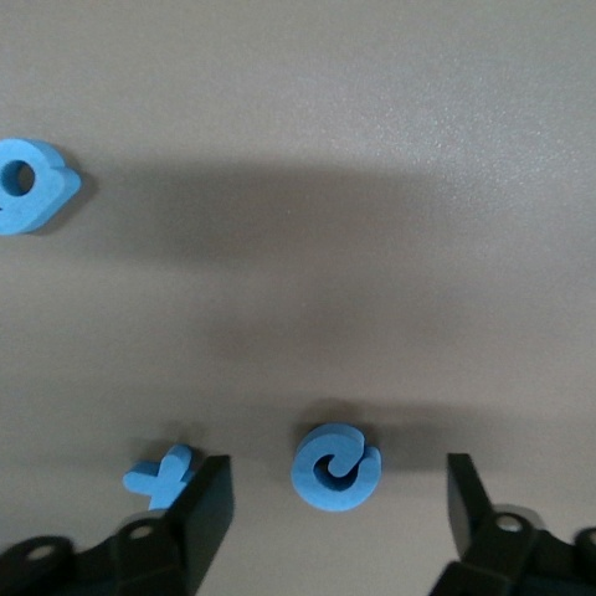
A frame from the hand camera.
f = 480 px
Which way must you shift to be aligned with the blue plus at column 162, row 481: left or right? left
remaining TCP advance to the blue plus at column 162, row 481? 1.0 centimetres
